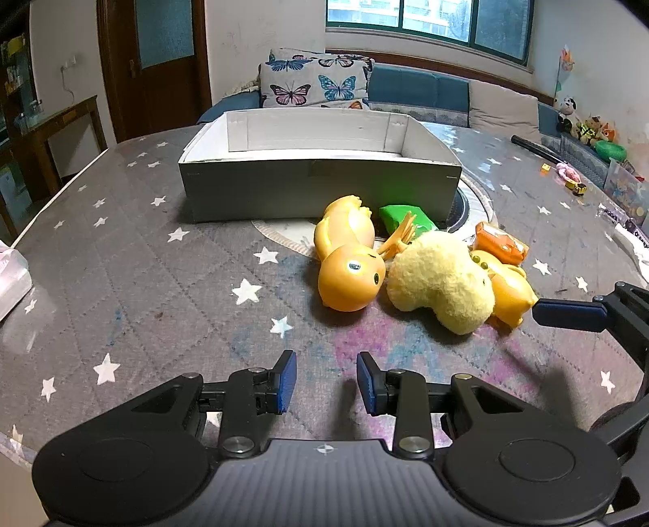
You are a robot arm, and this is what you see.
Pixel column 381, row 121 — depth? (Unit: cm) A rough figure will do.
39 cm

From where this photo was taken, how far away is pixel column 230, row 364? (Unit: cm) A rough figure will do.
18 cm

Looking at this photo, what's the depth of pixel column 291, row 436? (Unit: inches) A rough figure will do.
6 in

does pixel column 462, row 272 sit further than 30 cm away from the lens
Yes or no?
no

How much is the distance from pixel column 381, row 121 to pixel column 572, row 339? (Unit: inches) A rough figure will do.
15 in

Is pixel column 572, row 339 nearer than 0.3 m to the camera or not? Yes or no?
yes

